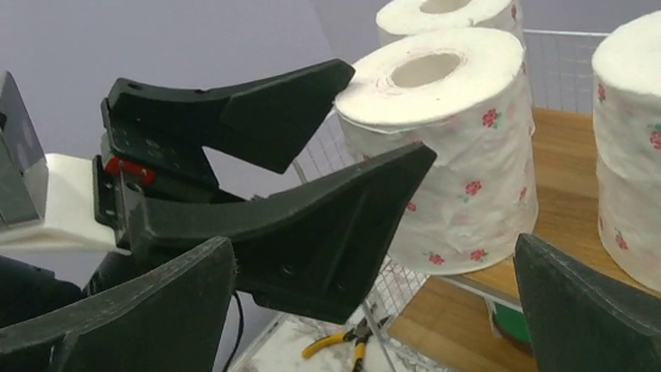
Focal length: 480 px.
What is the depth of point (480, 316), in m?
0.46
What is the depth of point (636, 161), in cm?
21.7
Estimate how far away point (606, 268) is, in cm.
27.4
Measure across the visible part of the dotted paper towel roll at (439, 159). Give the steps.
Physical size ≈ 14.9 cm
Endpoints: (423, 34), (454, 273)
Size in pixels = sqrt((454 - 423)^2 + (273 - 34)^2) = 241 px
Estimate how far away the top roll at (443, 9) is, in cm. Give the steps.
Physical size ≈ 10.8 cm
Endpoints: (379, 10), (520, 9)
Size in pixels = sqrt((520 - 379)^2 + (10 - 9)^2) = 141 px
Depth = focal length * physical size / size in pixels = 480 * 10.8 / 141 = 36.8 cm
